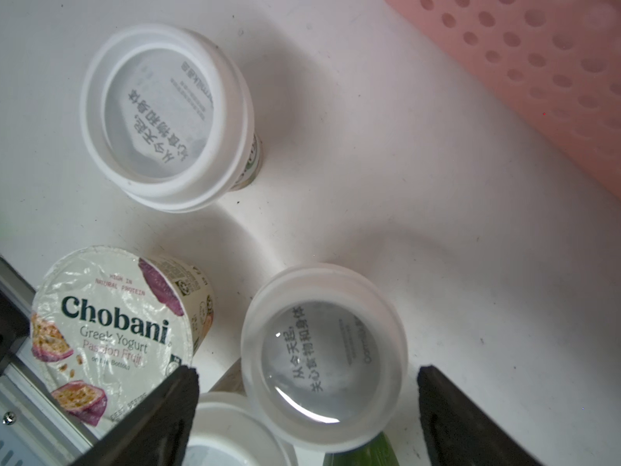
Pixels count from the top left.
the Chobani cup near (107, 334) distance from the point at (69, 435) (millimetres):
149
more remote of the Chobani cup near (107, 334) and the white-lidded cup near (323, 354):
Chobani cup
the point at (282, 327) camera distance (millimetres):
112
camera depth of the point at (132, 353) (millimetres):
136
nearer of the point at (69, 435) and the point at (228, 157):
point at (228, 157)
